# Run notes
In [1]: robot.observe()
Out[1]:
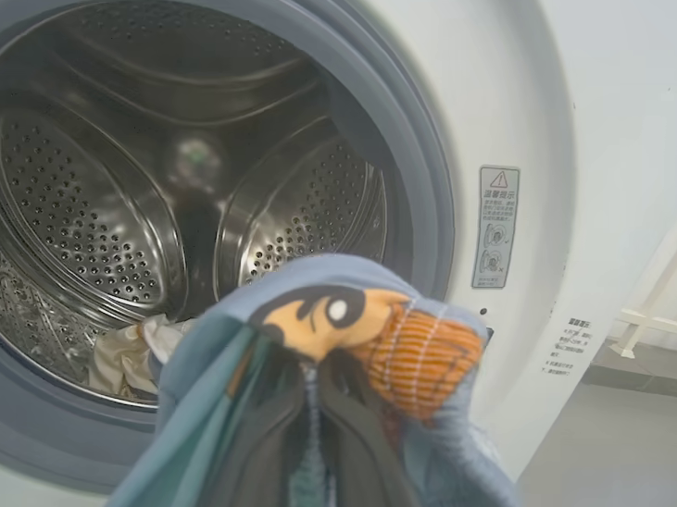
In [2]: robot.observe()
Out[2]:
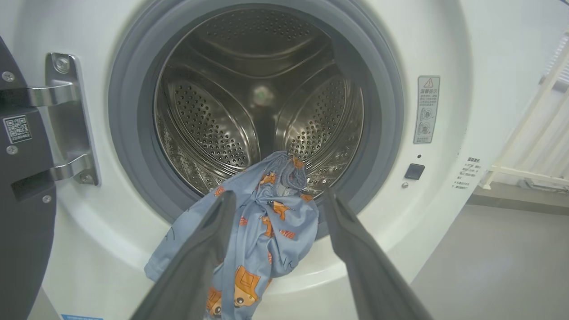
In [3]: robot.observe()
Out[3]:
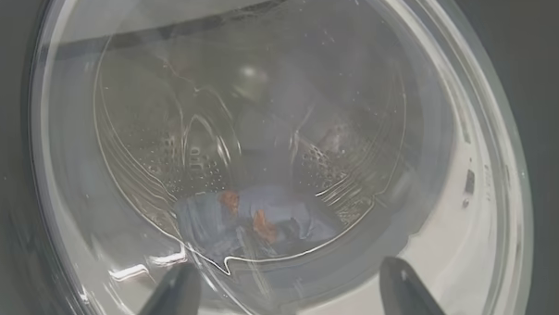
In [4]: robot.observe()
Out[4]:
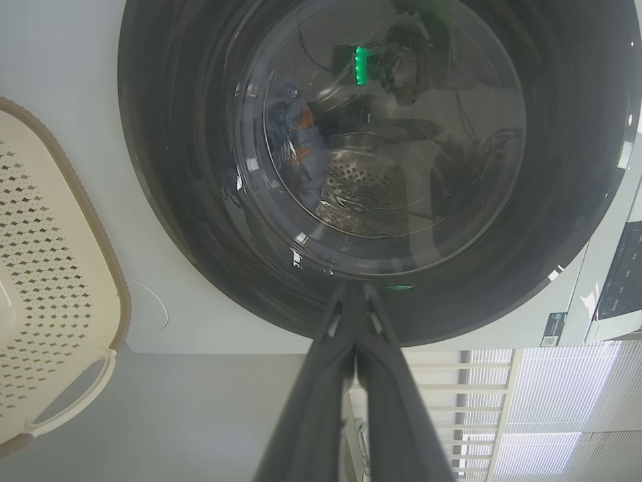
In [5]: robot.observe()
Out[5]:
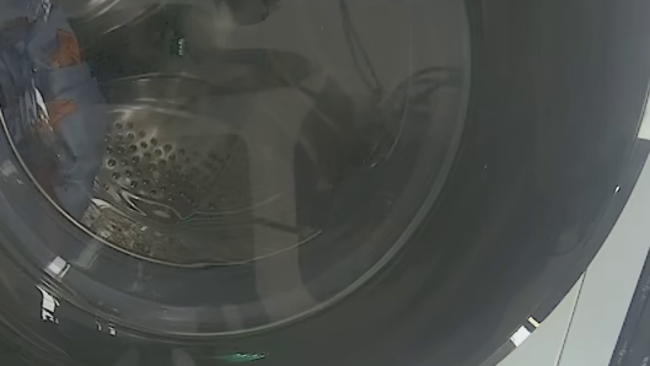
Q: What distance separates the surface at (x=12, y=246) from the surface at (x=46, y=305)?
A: 45 mm.
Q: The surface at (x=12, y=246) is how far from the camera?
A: 352 mm.
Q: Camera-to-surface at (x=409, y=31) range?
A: 371 mm.
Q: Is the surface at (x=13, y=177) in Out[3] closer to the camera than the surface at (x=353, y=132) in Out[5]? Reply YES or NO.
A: YES.
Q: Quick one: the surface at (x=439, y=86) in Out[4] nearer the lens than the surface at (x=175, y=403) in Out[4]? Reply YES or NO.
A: YES.
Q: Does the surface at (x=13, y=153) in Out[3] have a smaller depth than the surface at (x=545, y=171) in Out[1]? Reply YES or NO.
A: NO.
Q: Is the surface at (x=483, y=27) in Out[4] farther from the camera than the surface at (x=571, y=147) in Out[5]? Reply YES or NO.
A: NO.
